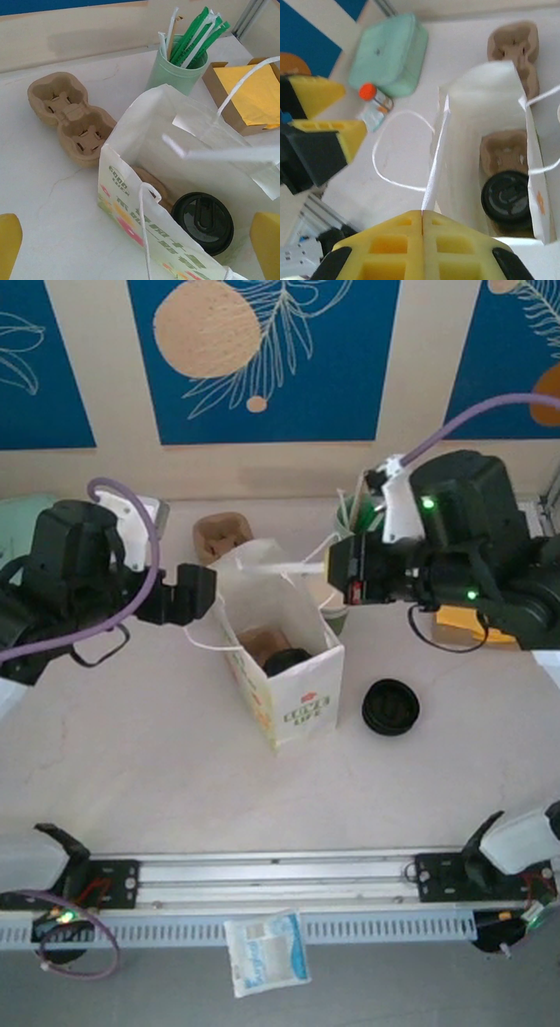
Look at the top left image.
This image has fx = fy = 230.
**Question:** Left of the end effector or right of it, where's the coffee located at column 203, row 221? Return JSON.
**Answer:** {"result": "right"}

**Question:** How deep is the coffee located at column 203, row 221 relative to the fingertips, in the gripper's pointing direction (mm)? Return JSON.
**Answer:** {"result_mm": 165}

